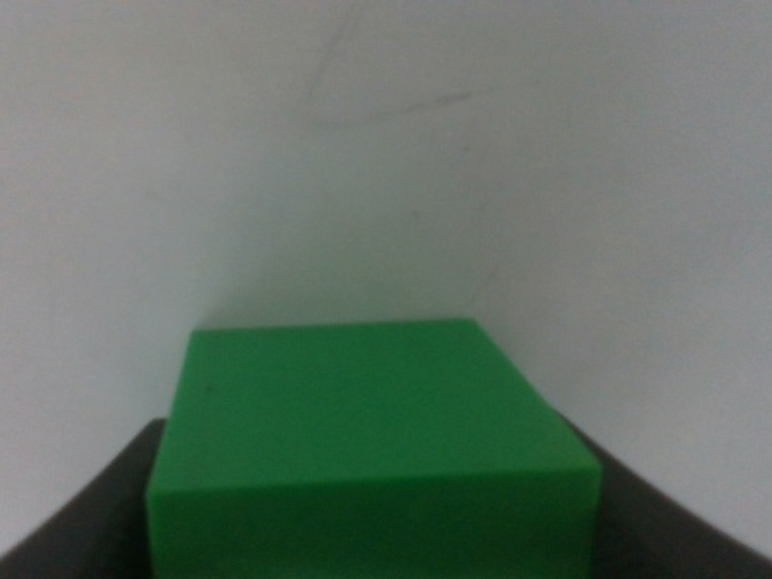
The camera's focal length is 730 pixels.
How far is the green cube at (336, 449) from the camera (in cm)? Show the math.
True size ≈ 5.5 cm
Endpoints: (160, 449), (586, 449)
Size in the image = 586 − 160 = 426 px
Distance from the camera = focal length × true size ÷ size in the image = 730 × 5.5 ÷ 426 = 9.4 cm
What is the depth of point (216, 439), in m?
0.10
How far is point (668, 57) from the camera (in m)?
0.13
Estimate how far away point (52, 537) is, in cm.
8.3
